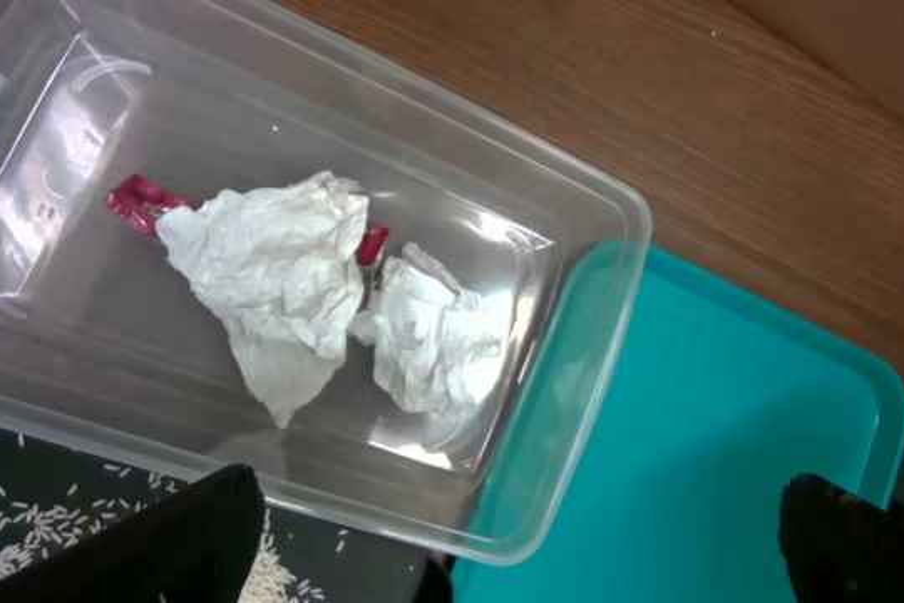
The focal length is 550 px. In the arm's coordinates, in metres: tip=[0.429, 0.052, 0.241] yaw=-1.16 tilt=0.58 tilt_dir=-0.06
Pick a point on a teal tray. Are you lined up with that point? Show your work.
Teal tray: pixel (750, 402)
Where the gripper would land: (408, 383)
Error right in the image ≈ 0.251 m
Error up in the image ≈ -0.021 m
Image right, in the arm's axes = (cos(yaw), sin(yaw)) = (cos(-1.16), sin(-1.16)) = (0.399, -0.917)
Image up, in the arm's axes = (-sin(yaw), cos(yaw)) = (0.917, 0.399)
Move = error right * image right + error up * image up = 0.251 * (0.399, -0.917) + (-0.021) * (0.917, 0.399) = (0.081, -0.239) m
Target = tip + move = (0.429, 0.052) + (0.081, -0.239) = (0.510, -0.187) m
Distance to move = sqrt(0.081^2 + (-0.239)^2) = 0.252 m
Lined up (within 0.02 m)? 0.252 >= 0.02, so no
